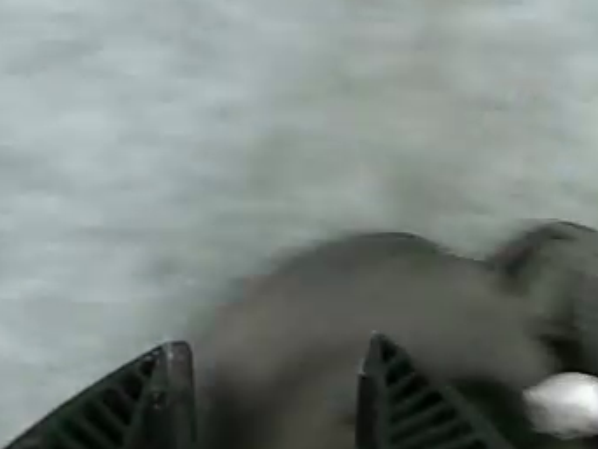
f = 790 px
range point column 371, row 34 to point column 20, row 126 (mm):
77
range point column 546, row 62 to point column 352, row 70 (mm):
48
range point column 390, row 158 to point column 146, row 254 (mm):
58
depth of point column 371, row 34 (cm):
17.5
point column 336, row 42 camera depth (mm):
172
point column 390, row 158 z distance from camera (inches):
7.0
